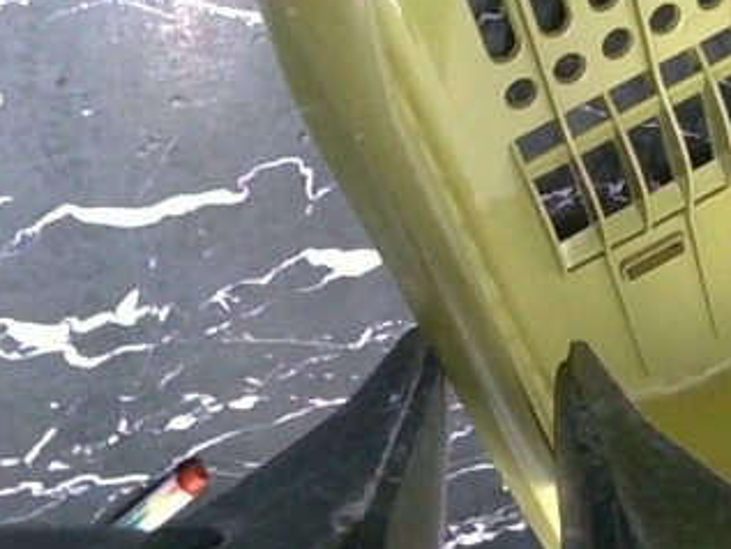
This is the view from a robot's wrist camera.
<question>What's the as-the-crow-flies distance from the point at (480, 169) to the point at (63, 381)? Give it in centimeters.</question>
<answer>About 14.9cm, straight-line.</answer>
<question>What's the as-the-crow-flies distance from the point at (679, 17) to the point at (351, 460)? Give it in centimeters.</question>
<answer>About 22.3cm, straight-line.</answer>
<question>What's the as-the-crow-flies distance from the point at (224, 291) to the point at (556, 441)? Give it in centimeters.</question>
<answer>About 20.5cm, straight-line.</answer>
<question>How far away does the point at (690, 499) sit from the point where this was shot? Give it in centimeters.</question>
<answer>8.5cm.</answer>
<question>I need to know: is the point at (480, 169) nearer the camera than the point at (351, 460) is? Reply YES or NO.</question>
<answer>NO.</answer>
<question>What's the camera depth reading for the point at (556, 441)? Give it in centimeters.</question>
<answer>13.4cm.</answer>
<question>farther from camera: the point at (224, 291) or the point at (679, 17)?</question>
<answer>The point at (224, 291) is more distant.</answer>
